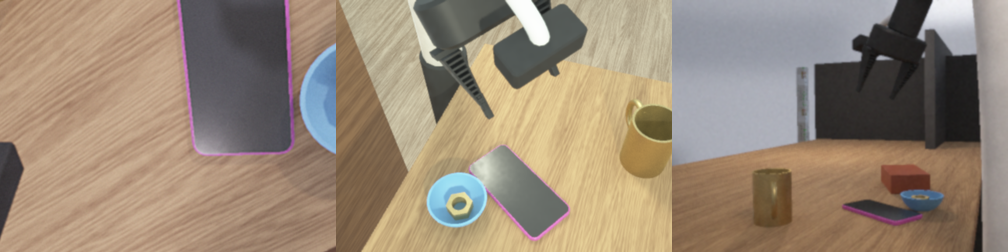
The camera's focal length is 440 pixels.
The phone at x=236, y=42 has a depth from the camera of 29.7cm.
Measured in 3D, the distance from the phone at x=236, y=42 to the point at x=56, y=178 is 18.8cm.
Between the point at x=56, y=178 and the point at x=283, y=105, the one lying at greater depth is the point at x=56, y=178.
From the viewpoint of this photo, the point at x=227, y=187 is 34.5cm away.
